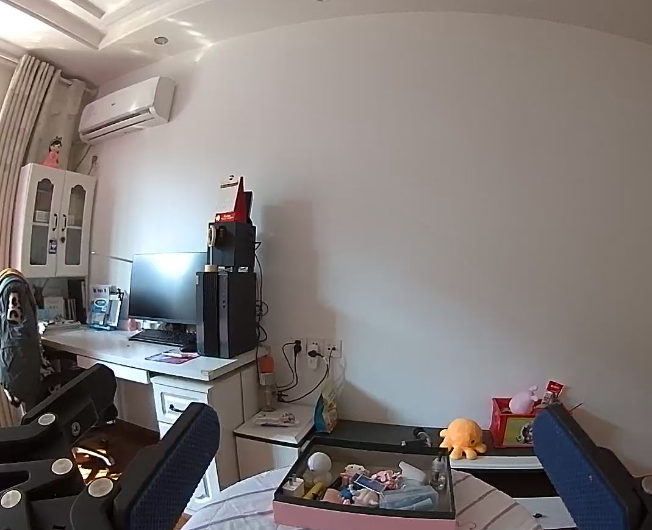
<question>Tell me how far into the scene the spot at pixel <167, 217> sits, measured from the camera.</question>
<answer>209.6 centimeters</answer>
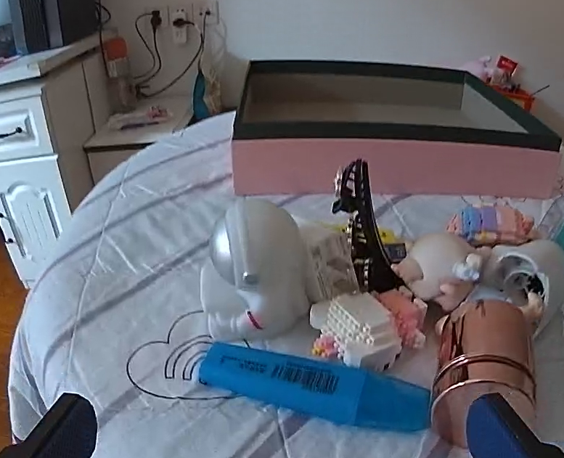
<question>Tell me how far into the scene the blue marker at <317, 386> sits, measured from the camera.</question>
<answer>18.0 centimeters</answer>
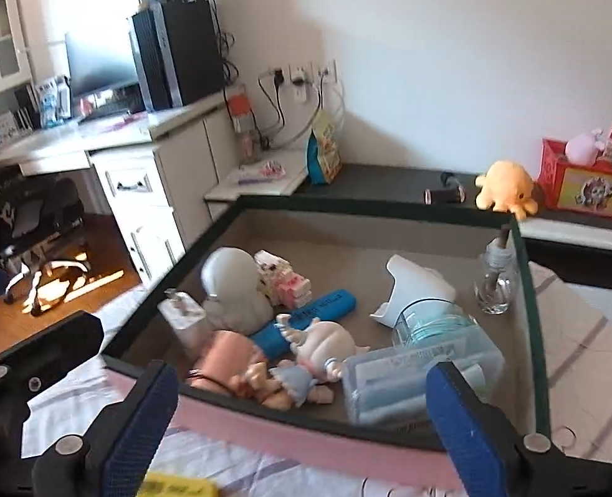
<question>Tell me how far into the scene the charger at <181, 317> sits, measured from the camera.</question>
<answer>26.4 centimeters</answer>
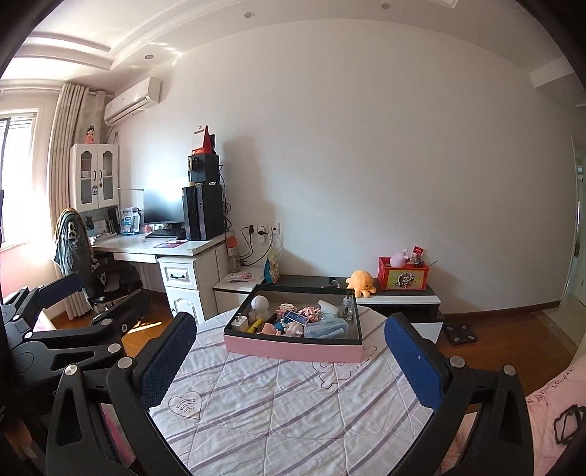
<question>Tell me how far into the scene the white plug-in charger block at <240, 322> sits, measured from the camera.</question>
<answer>47.5 centimeters</answer>
